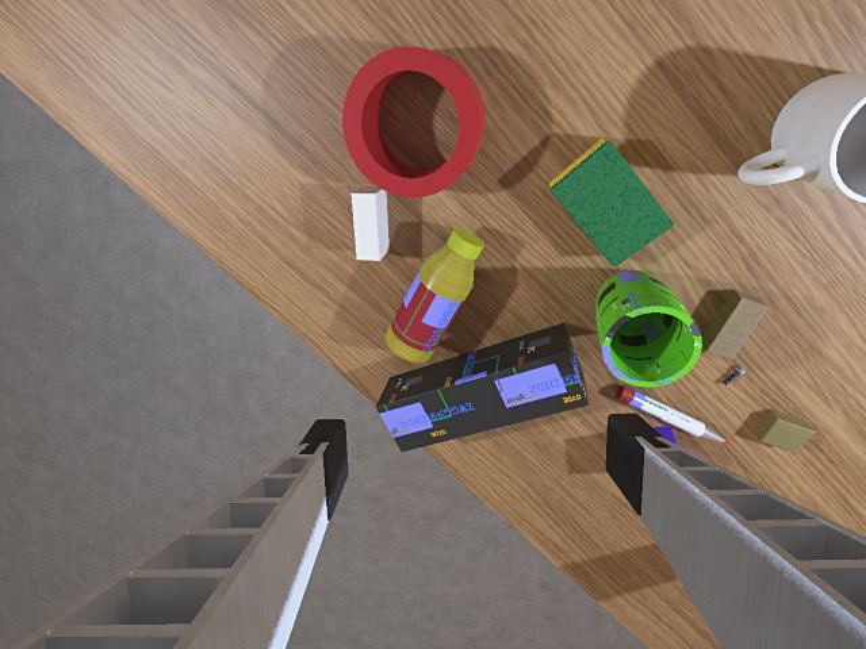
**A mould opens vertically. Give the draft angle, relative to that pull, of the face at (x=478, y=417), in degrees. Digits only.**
90

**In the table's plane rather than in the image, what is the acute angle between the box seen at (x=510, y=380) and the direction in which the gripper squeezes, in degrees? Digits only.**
24

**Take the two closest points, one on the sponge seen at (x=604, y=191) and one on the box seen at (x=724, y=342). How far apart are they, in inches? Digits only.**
3.6

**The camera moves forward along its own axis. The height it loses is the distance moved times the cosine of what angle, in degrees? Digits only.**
28

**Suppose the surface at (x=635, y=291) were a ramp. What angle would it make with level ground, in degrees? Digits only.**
88

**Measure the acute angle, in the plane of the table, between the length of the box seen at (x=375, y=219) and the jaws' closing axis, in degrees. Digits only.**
89

